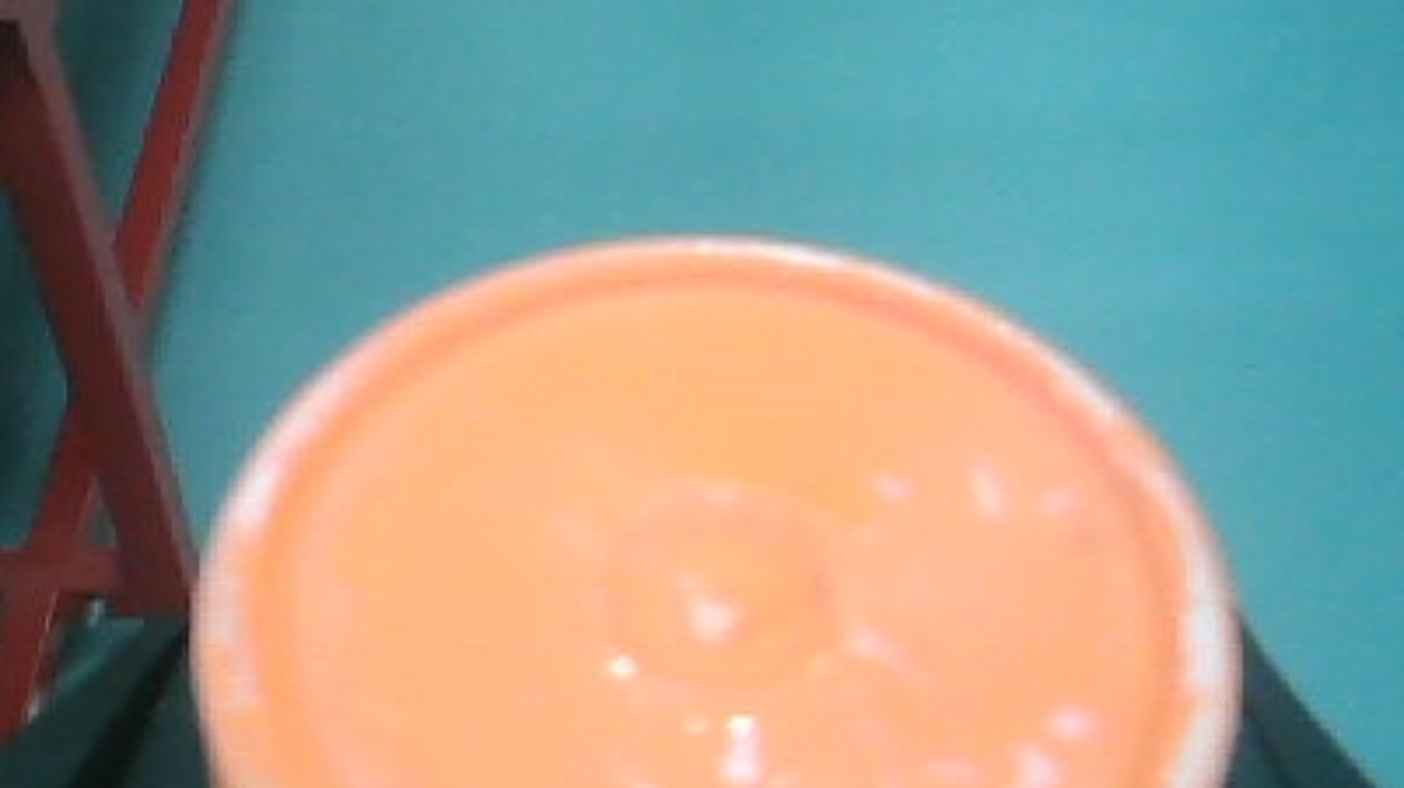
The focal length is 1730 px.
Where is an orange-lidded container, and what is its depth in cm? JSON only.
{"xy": [712, 642], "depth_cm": 8.6}
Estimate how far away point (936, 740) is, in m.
0.082
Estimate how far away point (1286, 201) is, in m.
1.782
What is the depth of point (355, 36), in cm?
196.9
